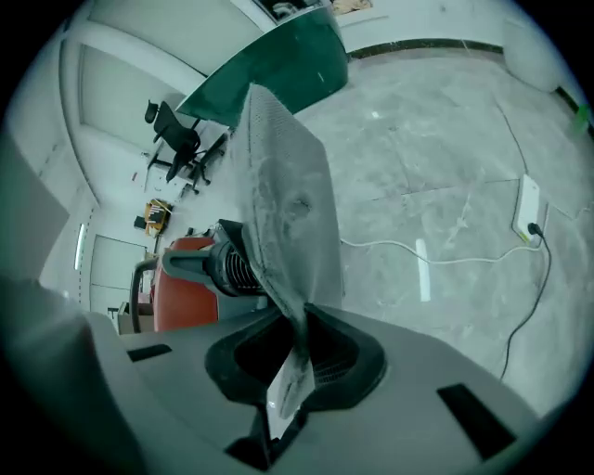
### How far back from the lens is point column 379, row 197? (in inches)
The distance between the lens and point column 379, row 197 is 16.1 in.

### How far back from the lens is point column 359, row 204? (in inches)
The distance between the lens and point column 359, row 204 is 17.4 in.

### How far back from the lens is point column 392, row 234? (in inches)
The distance between the lens and point column 392, row 234 is 14.4 in.

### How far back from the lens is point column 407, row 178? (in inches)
The distance between the lens and point column 407, row 178 is 14.3 in.

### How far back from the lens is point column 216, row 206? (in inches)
The distance between the lens and point column 216, row 206 is 43.4 in.

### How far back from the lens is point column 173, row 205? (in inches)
The distance between the lens and point column 173, row 205 is 114.8 in.

